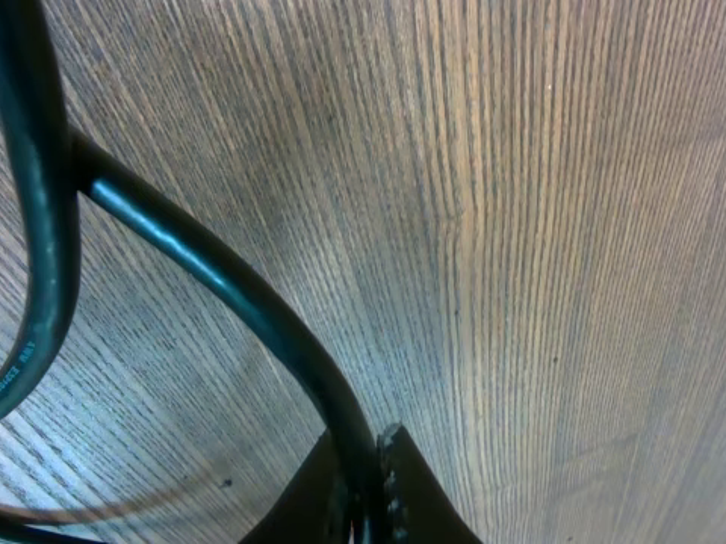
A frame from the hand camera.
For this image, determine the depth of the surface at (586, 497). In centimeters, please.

27.9 cm

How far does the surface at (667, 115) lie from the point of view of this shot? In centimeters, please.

13.8 cm

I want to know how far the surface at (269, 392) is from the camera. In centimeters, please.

15.5 cm

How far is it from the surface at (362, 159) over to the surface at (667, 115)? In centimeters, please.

9.2 cm

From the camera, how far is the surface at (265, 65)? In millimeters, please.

101 mm

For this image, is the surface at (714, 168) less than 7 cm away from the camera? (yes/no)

No

